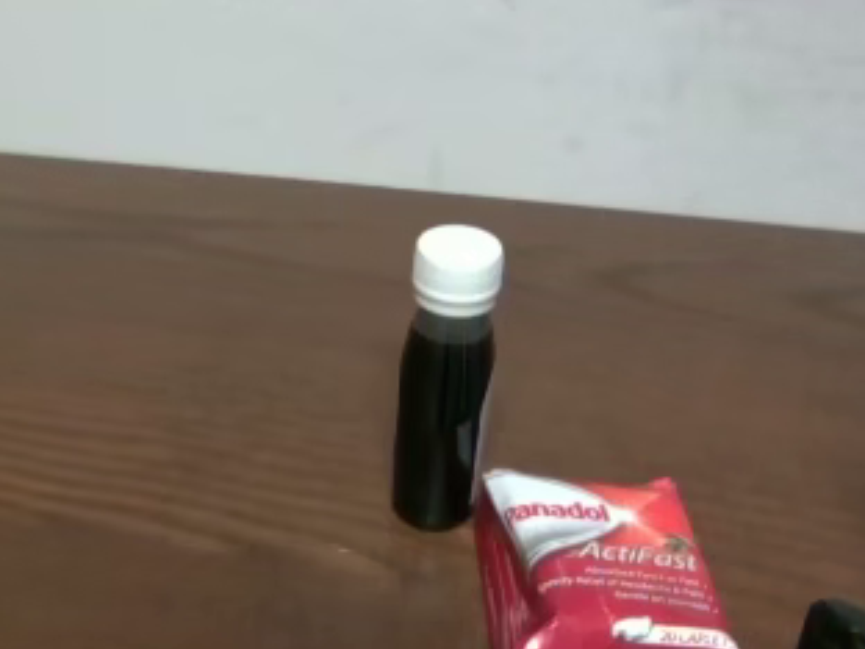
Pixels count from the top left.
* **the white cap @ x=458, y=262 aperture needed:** 28 mm
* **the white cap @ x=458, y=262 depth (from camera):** 297 mm
